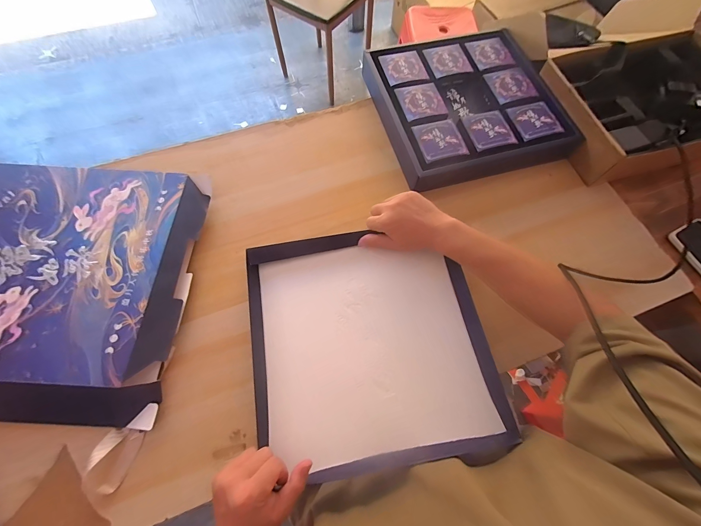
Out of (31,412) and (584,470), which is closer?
(584,470)

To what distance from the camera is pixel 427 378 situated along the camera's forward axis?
43.9 cm

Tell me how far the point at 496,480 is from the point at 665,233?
0.522 meters

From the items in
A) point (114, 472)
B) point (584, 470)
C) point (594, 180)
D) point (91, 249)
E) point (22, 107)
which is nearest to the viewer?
point (584, 470)

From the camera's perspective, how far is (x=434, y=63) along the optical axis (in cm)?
62.2

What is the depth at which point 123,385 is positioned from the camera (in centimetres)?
39.8

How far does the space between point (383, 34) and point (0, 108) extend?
2.133 metres

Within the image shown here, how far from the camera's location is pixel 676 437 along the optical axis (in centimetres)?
23.5

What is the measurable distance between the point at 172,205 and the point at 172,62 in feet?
5.538

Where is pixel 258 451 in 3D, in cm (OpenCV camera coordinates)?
(-11.7, 24.1, 37.7)

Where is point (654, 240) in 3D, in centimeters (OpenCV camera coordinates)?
(53.1, -3.9, 51.3)

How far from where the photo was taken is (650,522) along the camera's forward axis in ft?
0.664

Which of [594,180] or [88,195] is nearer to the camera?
[88,195]

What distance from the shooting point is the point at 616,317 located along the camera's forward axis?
336mm

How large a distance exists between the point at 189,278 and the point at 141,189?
182 mm

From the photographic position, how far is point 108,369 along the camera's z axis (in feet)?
1.313

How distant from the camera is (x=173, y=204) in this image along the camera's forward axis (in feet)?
1.632

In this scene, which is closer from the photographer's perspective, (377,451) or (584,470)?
(584,470)

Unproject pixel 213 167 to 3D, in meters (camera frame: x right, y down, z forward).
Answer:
(-0.252, -0.177, 0.546)

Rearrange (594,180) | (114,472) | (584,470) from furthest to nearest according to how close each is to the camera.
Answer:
(594,180) → (114,472) → (584,470)

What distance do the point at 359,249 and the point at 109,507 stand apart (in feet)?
1.581

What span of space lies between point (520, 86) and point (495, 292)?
0.459 metres

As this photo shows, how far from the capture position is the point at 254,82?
1.641 m
